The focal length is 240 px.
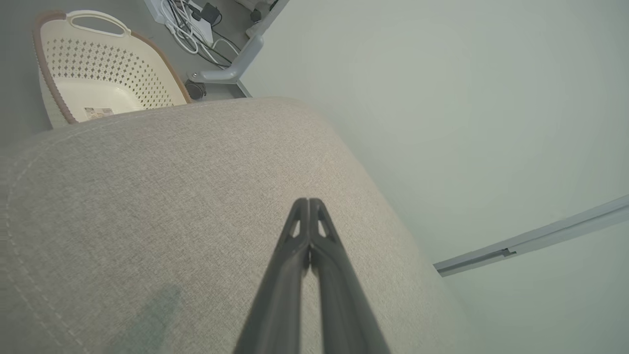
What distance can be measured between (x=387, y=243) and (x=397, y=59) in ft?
1.784

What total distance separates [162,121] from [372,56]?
641 mm

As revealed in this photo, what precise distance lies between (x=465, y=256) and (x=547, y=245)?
0.724 ft

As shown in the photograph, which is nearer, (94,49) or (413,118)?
(94,49)

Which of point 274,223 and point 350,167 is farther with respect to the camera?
point 350,167

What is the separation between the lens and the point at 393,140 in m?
0.752

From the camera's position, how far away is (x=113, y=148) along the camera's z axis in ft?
0.633

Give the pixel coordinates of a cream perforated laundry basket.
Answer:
(99,73)

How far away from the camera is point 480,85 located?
24.11 inches

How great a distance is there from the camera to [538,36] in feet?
1.733

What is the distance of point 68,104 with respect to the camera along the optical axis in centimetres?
51.7

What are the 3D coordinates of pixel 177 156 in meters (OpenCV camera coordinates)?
(-0.125, -0.029, 0.220)

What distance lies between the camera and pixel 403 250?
0.427m

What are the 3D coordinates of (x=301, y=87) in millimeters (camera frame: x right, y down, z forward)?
(-42, -339, 812)

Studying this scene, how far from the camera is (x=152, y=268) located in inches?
6.54

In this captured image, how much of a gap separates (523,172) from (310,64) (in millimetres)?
697

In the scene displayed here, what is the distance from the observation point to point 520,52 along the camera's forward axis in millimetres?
554

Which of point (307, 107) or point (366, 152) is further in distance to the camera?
point (366, 152)
